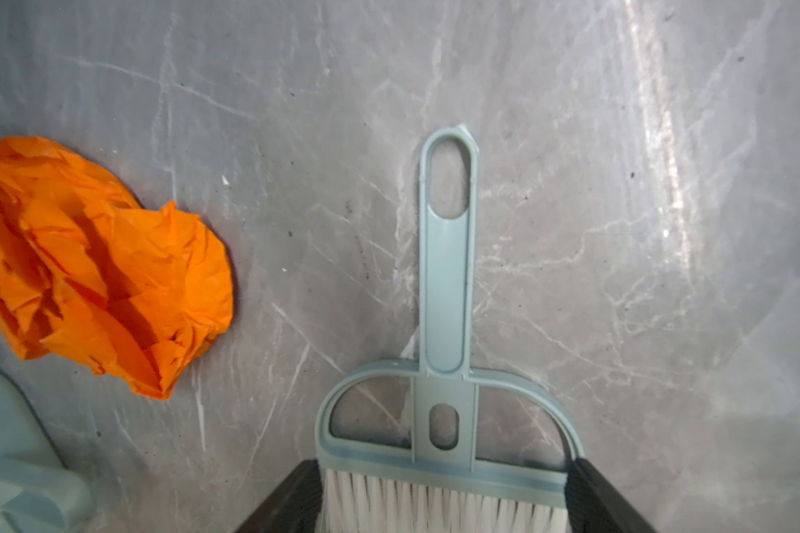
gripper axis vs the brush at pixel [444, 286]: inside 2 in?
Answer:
Yes
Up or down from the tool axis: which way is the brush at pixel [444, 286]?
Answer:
up
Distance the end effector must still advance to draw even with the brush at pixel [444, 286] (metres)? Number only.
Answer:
0.045
